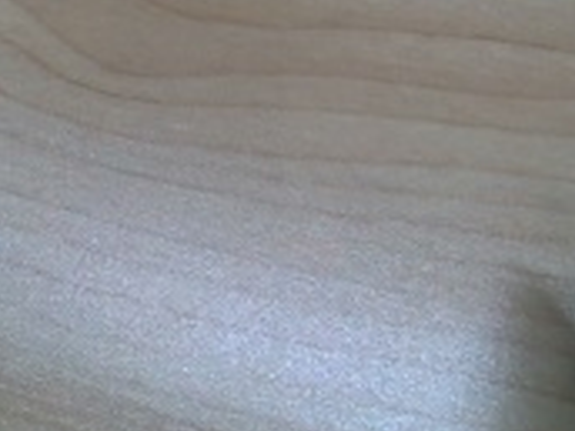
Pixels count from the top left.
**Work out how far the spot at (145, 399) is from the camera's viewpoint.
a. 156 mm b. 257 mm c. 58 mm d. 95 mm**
d

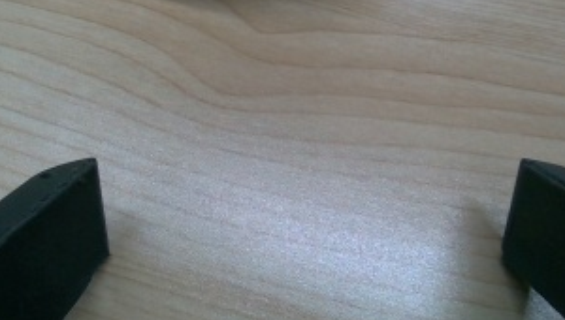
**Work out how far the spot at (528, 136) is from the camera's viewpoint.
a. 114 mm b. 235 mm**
a

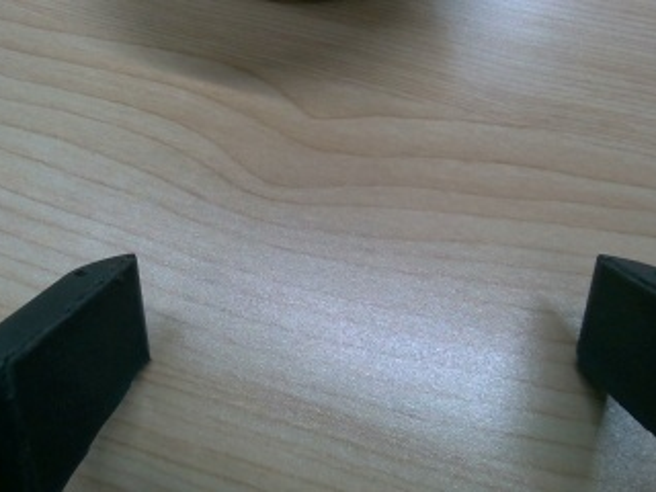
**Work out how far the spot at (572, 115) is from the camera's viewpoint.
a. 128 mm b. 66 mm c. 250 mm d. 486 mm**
a

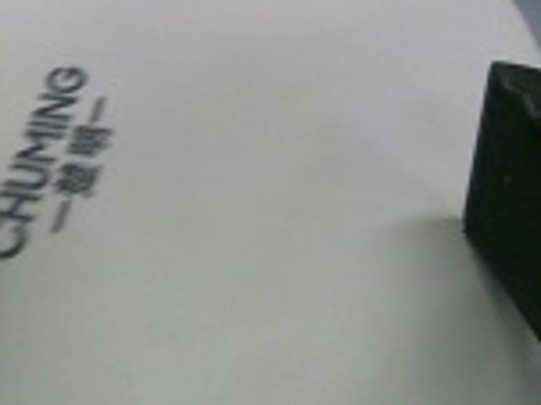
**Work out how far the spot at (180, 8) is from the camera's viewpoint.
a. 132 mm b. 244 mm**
a

